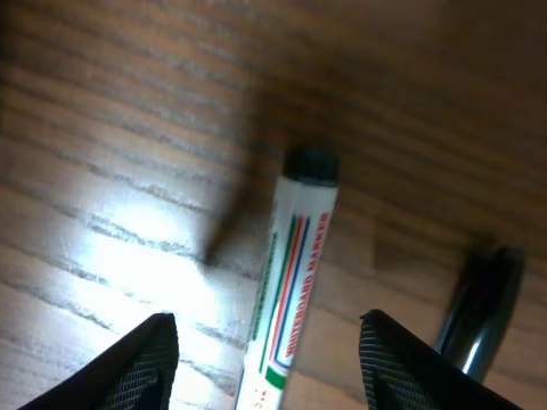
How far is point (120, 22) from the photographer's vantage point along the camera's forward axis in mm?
95

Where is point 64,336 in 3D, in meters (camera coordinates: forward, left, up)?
(0.122, 0.070, -0.044)

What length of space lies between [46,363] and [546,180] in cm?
17.0

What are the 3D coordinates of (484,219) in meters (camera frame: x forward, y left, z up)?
(0.110, -0.062, -0.004)

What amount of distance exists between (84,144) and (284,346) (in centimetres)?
8.1

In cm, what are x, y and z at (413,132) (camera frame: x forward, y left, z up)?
(10.3, -3.9, 2.0)

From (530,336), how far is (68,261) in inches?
5.93

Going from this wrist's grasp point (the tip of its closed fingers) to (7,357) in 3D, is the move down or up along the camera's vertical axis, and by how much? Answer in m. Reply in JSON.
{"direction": "down", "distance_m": 0.018}

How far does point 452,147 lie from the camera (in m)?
0.104

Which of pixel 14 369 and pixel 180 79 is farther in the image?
pixel 14 369

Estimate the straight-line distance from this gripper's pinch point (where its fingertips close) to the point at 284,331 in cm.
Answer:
1.0

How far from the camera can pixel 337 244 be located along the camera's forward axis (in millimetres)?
112

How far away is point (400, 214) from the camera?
0.109 m

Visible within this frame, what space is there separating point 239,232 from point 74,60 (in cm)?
6.6

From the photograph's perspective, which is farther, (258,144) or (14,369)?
(14,369)

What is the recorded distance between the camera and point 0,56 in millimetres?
97

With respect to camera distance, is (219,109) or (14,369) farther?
(14,369)

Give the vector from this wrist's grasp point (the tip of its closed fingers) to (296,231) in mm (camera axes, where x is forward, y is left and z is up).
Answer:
(1, -8, 28)

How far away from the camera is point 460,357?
11.0 centimetres

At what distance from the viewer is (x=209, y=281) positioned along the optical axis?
4.57 inches

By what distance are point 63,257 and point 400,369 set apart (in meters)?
0.101

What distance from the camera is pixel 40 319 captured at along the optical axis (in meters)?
0.120

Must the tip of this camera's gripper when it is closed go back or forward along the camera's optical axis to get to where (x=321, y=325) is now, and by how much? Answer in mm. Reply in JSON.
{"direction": "forward", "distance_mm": 26}

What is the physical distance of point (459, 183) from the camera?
10.7 cm

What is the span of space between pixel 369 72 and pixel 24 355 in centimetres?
14.4
